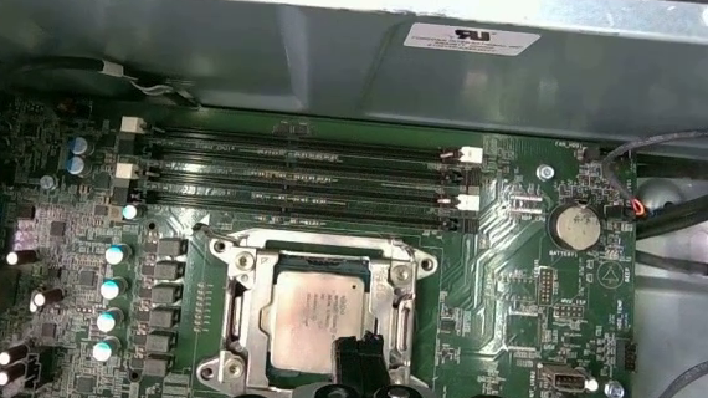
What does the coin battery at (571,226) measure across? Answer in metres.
Roughly 0.023 metres
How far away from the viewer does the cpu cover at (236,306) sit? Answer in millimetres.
Roughly 215 millimetres
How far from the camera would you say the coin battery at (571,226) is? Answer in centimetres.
Roughly 21.9 centimetres
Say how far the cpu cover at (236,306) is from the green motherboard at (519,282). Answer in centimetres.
Roughly 12.7 centimetres
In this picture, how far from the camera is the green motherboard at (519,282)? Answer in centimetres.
Roughly 22.2 centimetres
